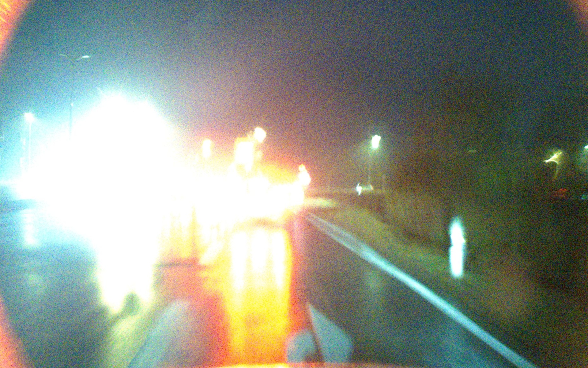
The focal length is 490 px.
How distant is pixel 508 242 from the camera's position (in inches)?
439

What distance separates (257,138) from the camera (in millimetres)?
67747

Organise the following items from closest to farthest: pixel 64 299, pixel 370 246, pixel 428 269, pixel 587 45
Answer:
pixel 64 299
pixel 587 45
pixel 428 269
pixel 370 246

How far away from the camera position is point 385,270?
8.59 meters

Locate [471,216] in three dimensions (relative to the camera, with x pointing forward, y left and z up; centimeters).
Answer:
(1318, -461, -89)

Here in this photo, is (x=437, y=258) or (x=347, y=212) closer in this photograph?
(x=437, y=258)

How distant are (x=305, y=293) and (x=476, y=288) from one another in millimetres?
2532

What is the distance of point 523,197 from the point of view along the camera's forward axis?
11.1m

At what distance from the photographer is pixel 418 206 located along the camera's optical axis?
1802 cm

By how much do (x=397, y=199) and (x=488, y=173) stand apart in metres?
7.29

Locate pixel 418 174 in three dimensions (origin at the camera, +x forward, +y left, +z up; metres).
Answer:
(18.95, -4.57, 0.23)

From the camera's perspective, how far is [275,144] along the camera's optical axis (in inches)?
2676

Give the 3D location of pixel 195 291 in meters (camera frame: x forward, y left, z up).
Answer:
(6.64, 1.39, -1.42)

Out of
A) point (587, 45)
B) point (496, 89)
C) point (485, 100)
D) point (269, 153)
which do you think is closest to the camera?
point (587, 45)

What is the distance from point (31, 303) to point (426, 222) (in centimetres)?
1292

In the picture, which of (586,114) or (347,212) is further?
(347,212)

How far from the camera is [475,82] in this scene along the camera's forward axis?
1619cm

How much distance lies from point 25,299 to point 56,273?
161 cm

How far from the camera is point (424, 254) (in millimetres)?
10191

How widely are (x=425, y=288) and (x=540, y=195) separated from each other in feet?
15.5

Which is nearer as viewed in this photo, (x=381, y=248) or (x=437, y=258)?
(x=437, y=258)

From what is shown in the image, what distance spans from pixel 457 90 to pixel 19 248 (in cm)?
1438

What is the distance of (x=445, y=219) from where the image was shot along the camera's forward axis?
1481 cm
